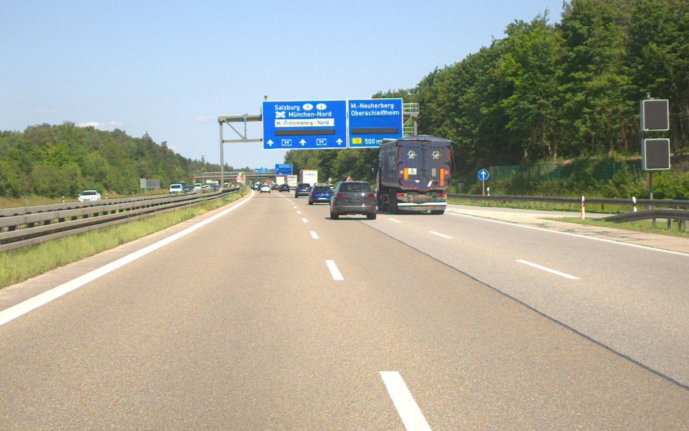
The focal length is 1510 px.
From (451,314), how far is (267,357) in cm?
468

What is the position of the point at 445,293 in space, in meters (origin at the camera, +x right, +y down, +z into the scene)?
(1.37, 1.04, 20.50)

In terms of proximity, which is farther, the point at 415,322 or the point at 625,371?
the point at 415,322

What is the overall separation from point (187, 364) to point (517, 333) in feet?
13.3

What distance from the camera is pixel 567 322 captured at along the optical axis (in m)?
16.3

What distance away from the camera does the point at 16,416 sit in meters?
9.68

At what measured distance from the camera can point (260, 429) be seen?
9294mm

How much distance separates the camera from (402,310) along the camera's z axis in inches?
695

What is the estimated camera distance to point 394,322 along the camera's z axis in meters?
16.3

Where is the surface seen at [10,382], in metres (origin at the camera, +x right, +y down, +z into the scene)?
(-2.51, 1.25, 11.37)

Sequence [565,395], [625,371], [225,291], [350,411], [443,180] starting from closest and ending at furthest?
[350,411]
[565,395]
[625,371]
[225,291]
[443,180]

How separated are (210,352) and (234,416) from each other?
3.54m

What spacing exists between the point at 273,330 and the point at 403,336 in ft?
4.62

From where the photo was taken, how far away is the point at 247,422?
31.1ft

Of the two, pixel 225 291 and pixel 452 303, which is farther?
pixel 225 291

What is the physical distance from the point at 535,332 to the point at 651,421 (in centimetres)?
543

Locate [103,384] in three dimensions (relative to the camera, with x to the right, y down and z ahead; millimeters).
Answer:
(-1796, 1251, 11263)

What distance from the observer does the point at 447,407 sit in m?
10.2

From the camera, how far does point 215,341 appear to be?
14.3 metres

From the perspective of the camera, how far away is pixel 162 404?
1023 cm

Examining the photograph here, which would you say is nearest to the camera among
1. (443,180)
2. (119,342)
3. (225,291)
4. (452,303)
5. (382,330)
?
(119,342)

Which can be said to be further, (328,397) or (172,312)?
(172,312)

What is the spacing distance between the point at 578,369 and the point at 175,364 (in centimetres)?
329
